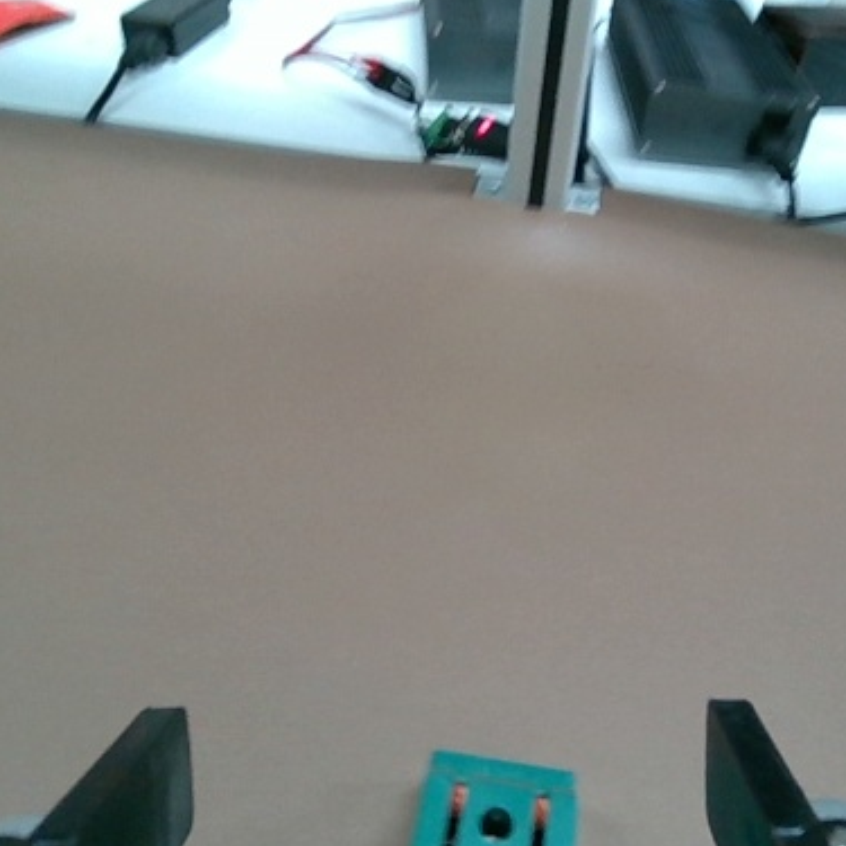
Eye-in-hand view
Query: Please state the horizontal and vertical adjustment that aligns the gripper's axis with the dark-green load switch.
Options: right by 0.3 inches; up by 2.1 inches | right by 0.3 inches; down by 2.1 inches
Result: right by 0.3 inches; down by 2.1 inches
Query: Ignoring left-right and up-down, how far ahead of the fingers along the gripper's pointing direction is the dark-green load switch?
Options: 0.5 inches | 1.0 inches | 0.3 inches | 1.8 inches
Result: 1.8 inches
